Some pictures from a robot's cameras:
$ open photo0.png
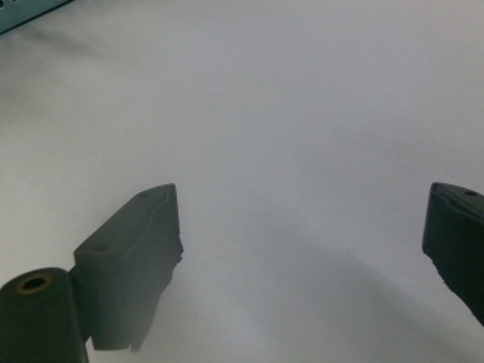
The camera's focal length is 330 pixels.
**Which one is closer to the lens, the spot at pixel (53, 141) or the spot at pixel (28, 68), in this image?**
The spot at pixel (53, 141).

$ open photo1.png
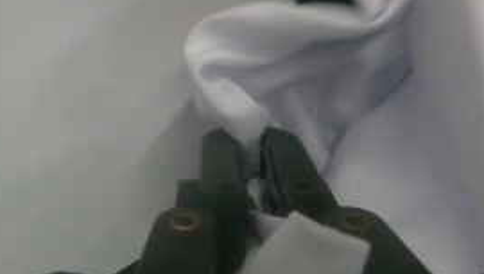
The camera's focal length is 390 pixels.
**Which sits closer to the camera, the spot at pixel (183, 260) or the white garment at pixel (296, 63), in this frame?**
Pretty sure it's the spot at pixel (183, 260).

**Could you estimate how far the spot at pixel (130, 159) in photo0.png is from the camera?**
It's roughly 7.9 inches from the lens.

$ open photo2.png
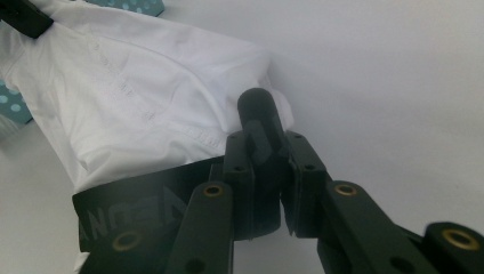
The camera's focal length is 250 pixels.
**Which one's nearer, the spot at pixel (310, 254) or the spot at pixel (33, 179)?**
Closer: the spot at pixel (310, 254)

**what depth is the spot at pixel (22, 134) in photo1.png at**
4.4 inches.

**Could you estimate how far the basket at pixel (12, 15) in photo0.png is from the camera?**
Looks like 12.9 inches.

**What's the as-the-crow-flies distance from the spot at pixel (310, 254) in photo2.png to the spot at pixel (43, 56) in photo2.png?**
Around 9.6 inches, point to point.

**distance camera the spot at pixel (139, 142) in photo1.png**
The spot at pixel (139, 142) in photo1.png sits about 5.2 inches away.

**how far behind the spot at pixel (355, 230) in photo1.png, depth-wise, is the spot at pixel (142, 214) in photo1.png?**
Looks like 2.0 inches.

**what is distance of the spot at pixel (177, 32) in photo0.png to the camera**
Approximately 10.9 inches.

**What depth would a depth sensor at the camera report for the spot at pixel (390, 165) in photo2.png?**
Looks like 6.3 inches.

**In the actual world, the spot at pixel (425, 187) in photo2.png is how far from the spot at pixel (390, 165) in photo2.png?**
Straight line: 0.9 inches.

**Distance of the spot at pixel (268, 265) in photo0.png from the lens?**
Around 5.6 inches.

